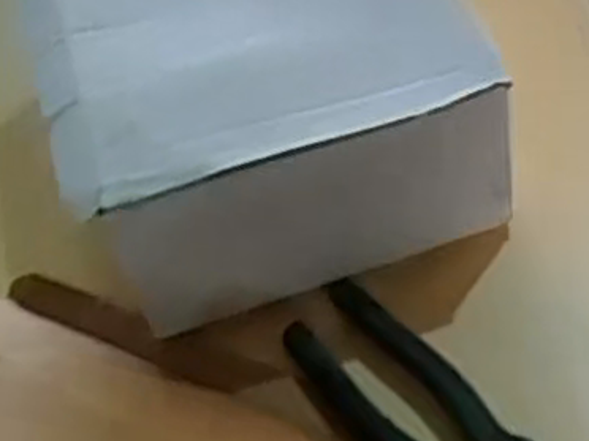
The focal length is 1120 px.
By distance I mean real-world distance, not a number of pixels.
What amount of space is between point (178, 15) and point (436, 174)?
0.15 meters

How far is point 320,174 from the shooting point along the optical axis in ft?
1.85

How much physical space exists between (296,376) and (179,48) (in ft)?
0.56

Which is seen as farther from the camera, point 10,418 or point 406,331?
point 406,331

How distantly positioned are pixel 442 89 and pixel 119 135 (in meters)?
0.15

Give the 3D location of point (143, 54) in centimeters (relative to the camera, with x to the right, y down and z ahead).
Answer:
(-7.3, -8.1, 55.3)

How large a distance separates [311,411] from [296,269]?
0.254ft

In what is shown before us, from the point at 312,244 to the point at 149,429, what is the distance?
5.51 inches

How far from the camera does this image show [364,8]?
0.56 m

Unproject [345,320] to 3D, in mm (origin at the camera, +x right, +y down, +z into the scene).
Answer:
(26, 50, 567)

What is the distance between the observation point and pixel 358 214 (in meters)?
0.58

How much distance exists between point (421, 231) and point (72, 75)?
0.19m

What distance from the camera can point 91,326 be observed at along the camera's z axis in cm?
59.5

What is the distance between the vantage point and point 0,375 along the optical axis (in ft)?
1.64

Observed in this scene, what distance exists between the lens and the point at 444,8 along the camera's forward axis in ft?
1.82

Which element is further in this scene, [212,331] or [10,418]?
[212,331]

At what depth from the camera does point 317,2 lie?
56.0cm

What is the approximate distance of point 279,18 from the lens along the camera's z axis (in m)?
0.56

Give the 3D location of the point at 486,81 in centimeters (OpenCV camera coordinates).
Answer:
(9.0, -6.5, 51.6)

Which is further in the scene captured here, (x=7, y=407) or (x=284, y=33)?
(x=284, y=33)

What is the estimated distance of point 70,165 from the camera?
522 millimetres
